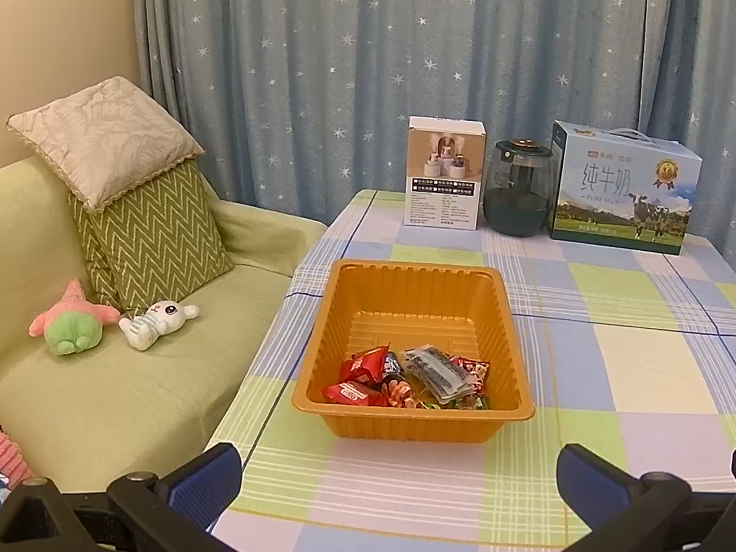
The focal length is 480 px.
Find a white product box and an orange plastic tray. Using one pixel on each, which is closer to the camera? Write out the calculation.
White product box: pixel (445, 172), depth ~ 81.7 cm
Orange plastic tray: pixel (412, 277), depth ~ 62.2 cm
Depths: 62.2 < 81.7
Closer to the camera: orange plastic tray
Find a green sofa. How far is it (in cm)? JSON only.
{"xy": [109, 385], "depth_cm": 95.1}
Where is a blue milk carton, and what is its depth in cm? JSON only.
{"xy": [625, 191], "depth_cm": 79.0}
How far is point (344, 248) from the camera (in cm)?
79.7
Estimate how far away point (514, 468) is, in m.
0.442
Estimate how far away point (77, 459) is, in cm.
77.8
